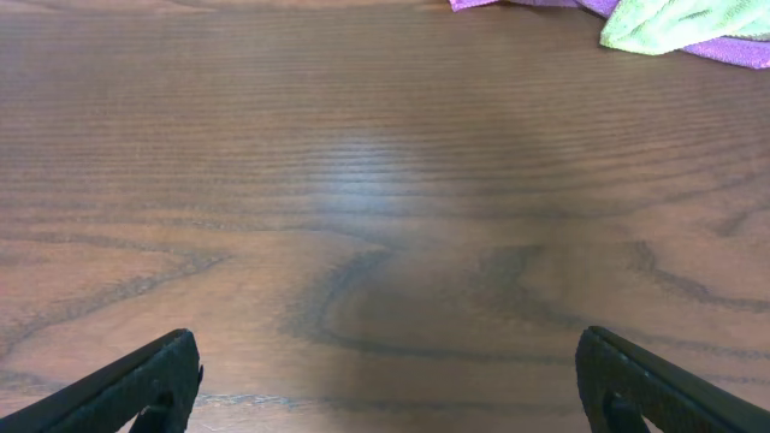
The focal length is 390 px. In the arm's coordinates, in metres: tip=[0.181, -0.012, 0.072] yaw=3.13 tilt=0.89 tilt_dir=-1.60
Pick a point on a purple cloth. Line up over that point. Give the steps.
Purple cloth: at (736, 52)
Going straight down, the gripper lands at: (377, 381)
Gap right in the image ≈ 0.238 m
Gap up in the image ≈ 0.204 m
Image right, in the arm's axes = (cos(yaw), sin(yaw)) = (cos(3.13), sin(3.13)) = (-1.000, 0.012)
Image up, in the arm's axes = (-sin(yaw), cos(yaw)) = (-0.012, -1.000)
Move = gap right × image right + gap up × image up = 0.238 × (-1.000, 0.012) + 0.204 × (-0.012, -1.000) = (-0.240, -0.201) m
Goal = tip + move = (0.181, -0.012) + (-0.240, -0.201) = (-0.059, -0.213) m
Length of the move = √((-0.240)² + (-0.201)²) = 0.313 m
Lined up before the move (within 0.02 m)? 0.313 ≥ 0.02, so no
